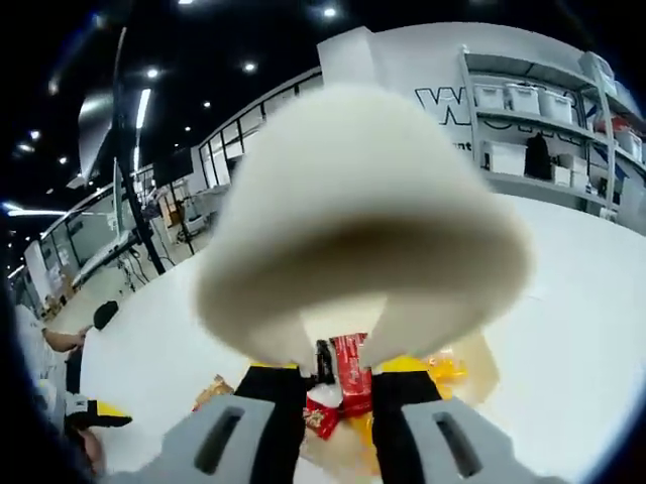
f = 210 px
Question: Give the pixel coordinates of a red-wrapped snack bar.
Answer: (350,371)

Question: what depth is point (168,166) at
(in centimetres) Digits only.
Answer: 170

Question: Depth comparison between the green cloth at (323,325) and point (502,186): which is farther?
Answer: Can't see any green cloth

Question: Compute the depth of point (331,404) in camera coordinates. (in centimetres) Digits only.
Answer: 13

